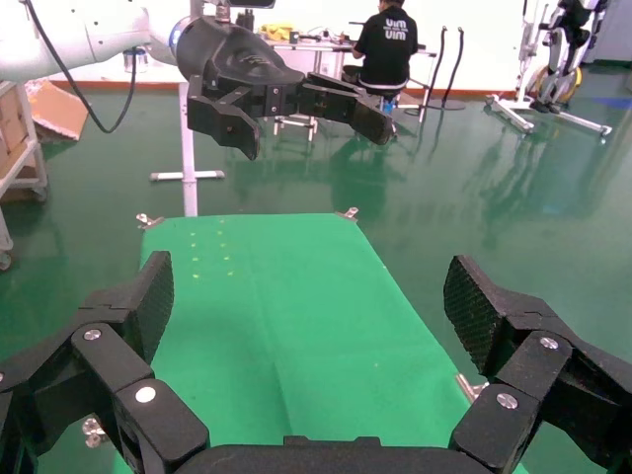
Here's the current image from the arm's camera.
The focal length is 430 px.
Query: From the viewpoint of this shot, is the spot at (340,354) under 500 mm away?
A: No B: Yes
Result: A
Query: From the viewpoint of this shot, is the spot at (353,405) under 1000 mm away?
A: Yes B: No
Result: A
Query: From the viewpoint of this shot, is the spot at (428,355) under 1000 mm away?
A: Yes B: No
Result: A
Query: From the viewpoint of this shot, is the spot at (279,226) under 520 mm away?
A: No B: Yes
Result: A
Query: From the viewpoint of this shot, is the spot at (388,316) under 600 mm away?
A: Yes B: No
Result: B
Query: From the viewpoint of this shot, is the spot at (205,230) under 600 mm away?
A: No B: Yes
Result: A
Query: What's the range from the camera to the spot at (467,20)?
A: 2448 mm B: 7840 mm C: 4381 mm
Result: C
